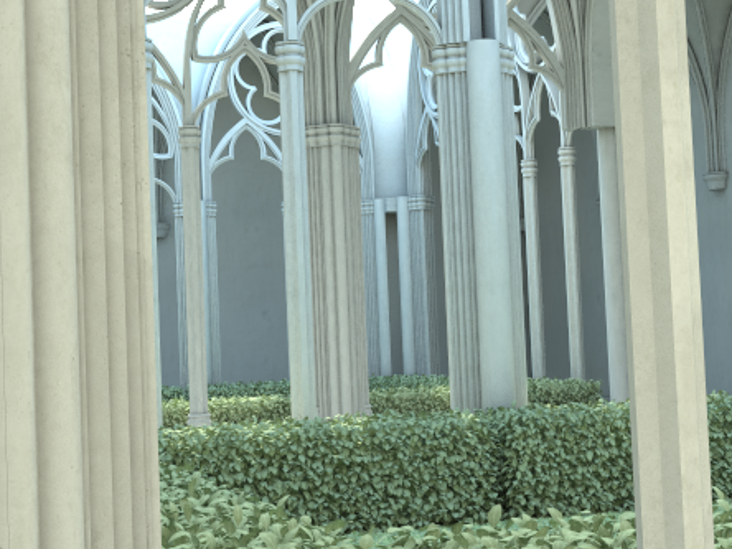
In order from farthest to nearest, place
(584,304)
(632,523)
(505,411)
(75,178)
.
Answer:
(584,304) > (505,411) > (632,523) > (75,178)

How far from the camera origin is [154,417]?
3.32m

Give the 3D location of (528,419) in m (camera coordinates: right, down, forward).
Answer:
(1.28, 1.15, 11.55)

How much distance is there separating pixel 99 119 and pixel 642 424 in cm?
154

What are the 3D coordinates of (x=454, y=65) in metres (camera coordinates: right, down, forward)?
(0.76, -1.81, 12.60)

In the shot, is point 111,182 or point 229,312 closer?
point 111,182

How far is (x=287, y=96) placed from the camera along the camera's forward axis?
1223 cm

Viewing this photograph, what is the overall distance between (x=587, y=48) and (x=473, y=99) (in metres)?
6.00

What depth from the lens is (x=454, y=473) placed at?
37.4ft

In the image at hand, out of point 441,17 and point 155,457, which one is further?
point 441,17

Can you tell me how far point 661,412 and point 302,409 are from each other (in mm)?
8549

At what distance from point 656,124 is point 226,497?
329 cm

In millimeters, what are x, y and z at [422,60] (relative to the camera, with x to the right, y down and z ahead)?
(689, -2592, 17641)

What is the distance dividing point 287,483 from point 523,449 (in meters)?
1.91

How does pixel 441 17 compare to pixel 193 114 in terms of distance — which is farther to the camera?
pixel 193 114

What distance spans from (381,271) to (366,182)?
163 cm

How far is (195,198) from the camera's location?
16.6 meters

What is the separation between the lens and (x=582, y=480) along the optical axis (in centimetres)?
1173

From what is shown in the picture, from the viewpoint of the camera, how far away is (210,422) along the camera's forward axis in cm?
1653

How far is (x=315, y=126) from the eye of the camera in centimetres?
1700

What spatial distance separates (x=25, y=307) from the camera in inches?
117

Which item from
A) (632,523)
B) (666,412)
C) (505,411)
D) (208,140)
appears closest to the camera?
(666,412)

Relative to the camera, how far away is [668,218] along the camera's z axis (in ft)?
12.0
